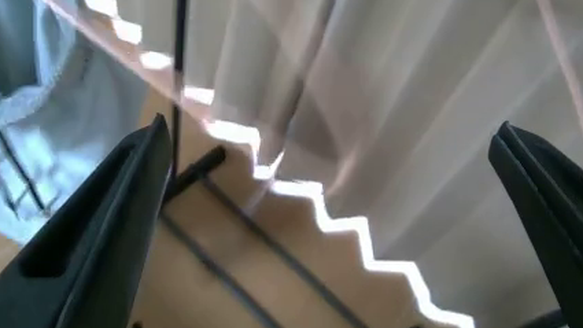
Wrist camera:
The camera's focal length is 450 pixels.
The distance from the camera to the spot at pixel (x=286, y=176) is 1.257 m.
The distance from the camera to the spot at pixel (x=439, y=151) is 0.839 m.
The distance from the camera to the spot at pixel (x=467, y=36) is 0.664 m.
